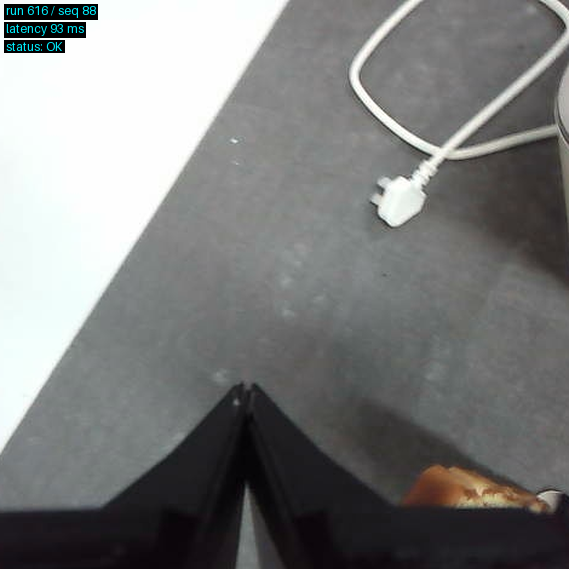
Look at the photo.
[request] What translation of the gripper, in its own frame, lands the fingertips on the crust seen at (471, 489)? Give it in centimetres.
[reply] Right by 10 cm, then down by 10 cm, then forward by 10 cm.
